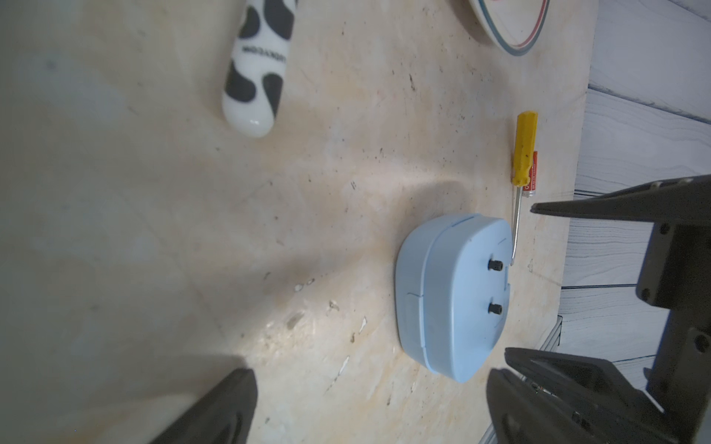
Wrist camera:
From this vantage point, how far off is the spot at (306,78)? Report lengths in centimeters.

9.5

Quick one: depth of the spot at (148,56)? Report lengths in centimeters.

6.4

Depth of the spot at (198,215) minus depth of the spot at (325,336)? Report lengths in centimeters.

-4.0

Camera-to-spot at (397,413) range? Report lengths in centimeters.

16.7

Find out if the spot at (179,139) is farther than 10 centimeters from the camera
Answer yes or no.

No.

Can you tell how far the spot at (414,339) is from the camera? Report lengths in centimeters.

14.6

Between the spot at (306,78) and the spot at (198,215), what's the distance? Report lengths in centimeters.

6.1

